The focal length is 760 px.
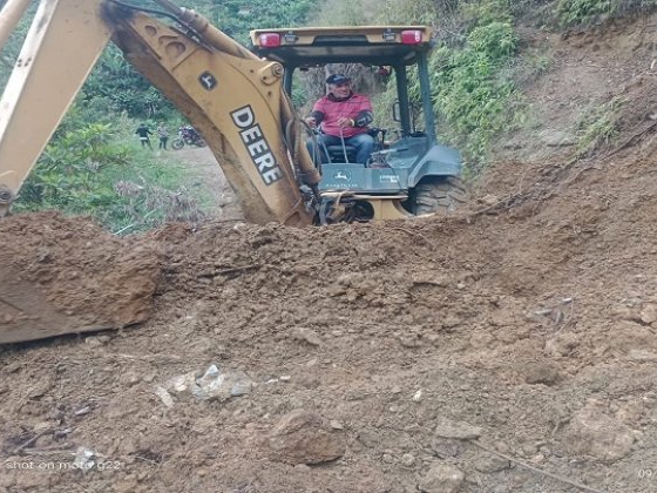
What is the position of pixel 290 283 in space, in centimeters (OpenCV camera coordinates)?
(-22, 21, 440)

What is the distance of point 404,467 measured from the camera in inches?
119

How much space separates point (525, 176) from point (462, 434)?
3.80 meters

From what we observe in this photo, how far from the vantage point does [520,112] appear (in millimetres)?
8134

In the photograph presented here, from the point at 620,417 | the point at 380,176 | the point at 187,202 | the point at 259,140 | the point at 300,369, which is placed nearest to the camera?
the point at 620,417

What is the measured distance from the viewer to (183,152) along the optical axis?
552 inches

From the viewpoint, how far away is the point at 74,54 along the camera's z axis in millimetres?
4135

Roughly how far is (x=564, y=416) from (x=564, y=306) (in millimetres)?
1248

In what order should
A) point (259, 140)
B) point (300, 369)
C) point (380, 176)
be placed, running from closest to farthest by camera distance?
point (300, 369), point (259, 140), point (380, 176)

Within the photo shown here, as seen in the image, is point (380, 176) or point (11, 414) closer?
point (11, 414)

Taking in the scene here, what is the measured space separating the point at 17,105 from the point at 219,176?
778 centimetres

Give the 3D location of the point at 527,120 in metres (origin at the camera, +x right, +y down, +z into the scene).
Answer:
(2.07, -1.31, 7.94)

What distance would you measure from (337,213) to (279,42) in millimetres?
1384

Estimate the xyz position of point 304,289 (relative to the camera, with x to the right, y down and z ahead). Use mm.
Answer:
(-138, 246, 4392)

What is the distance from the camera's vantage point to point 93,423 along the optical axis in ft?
10.8

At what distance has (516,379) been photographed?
3537 mm

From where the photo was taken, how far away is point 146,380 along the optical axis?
359cm

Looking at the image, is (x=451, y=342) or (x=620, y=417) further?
(x=451, y=342)

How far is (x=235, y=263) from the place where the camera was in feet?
14.6

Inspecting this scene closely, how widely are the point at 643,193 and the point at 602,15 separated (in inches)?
150

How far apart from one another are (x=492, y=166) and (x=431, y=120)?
4.71 ft

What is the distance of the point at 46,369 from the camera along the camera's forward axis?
12.2 feet

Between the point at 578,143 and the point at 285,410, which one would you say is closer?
the point at 285,410
